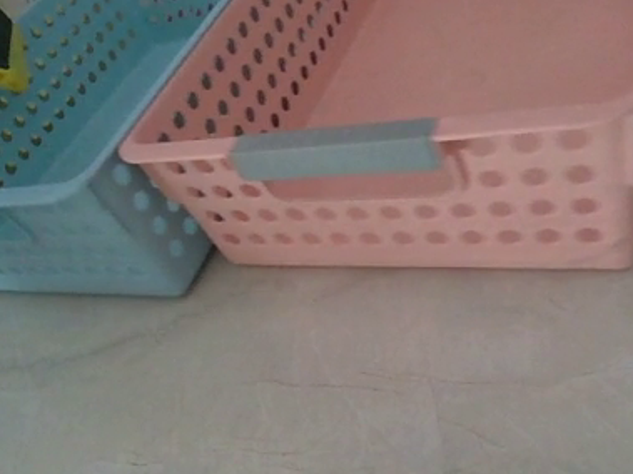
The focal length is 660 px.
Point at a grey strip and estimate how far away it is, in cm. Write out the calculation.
Position in the image: (401, 146)
Edge pixels: (334, 127), (338, 175)
Size in pixels = √((338 − 334)² + (175 − 127)²) = 48 px
True size ≈ 1.6 cm
Depth = focal length × true size ÷ size in pixels = 660 × 1.6 ÷ 48 = 22.0 cm
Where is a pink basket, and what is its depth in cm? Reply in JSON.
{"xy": [426, 79], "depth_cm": 37.3}
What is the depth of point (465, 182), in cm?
22.3
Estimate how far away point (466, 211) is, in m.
0.24
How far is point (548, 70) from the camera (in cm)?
33.9
